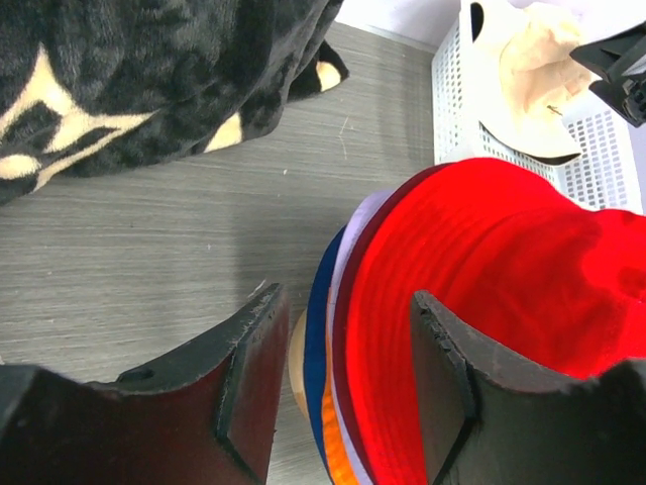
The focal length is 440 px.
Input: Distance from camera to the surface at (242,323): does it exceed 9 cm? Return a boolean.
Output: true
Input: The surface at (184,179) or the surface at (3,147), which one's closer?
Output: the surface at (3,147)
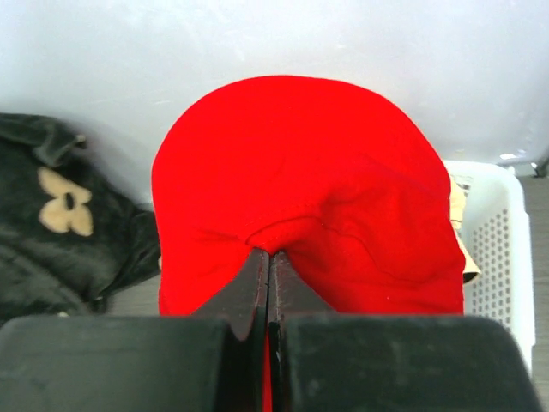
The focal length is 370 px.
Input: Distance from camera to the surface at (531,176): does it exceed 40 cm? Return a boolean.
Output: true
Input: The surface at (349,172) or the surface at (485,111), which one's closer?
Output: the surface at (349,172)
